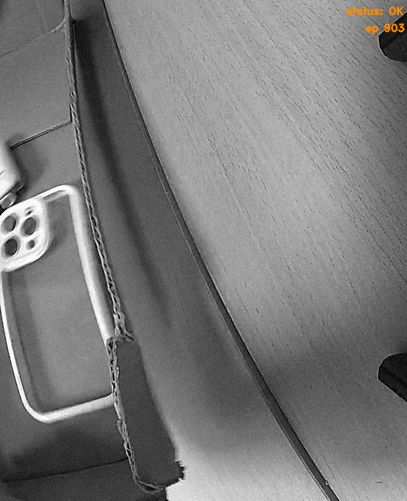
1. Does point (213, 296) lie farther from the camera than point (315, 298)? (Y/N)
Y
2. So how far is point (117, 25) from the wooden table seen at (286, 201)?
About 23.0 centimetres.
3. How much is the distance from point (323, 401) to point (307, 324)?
My estimate is 3.7 centimetres.
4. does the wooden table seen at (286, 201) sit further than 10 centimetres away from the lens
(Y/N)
Y
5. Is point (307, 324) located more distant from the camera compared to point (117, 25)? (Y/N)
N
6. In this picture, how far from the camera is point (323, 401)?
Somewhere near 13.8 centimetres.
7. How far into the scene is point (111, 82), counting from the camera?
Depth: 25.3 centimetres.
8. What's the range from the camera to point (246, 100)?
Somewhere near 15.2 centimetres.
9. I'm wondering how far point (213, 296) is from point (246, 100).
9.8 centimetres or so.
